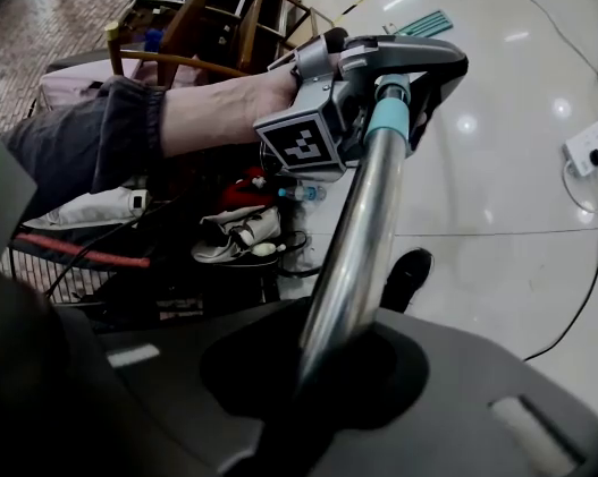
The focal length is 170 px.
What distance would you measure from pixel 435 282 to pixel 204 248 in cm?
79.0

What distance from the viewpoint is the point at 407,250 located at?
452 mm

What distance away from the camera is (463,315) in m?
0.34

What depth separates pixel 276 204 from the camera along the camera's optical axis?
764 mm

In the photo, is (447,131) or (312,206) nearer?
(447,131)

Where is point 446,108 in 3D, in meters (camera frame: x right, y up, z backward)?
(0.415, 0.363, -0.299)

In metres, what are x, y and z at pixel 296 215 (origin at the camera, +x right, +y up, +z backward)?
(-0.013, 0.119, -0.894)

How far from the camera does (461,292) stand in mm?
338

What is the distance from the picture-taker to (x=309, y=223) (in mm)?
823

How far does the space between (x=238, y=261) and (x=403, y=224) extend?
2.096ft

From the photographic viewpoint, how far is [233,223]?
680mm

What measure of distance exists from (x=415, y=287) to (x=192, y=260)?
783mm

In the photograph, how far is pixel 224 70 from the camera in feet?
0.94

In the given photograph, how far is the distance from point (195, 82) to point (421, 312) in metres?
1.22

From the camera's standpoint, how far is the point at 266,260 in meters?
0.78

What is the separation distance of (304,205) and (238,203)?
12.58 inches

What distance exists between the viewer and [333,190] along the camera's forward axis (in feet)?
2.28

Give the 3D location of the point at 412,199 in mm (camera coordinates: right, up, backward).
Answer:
(328, 107, -426)

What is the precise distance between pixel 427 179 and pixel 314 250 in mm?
550
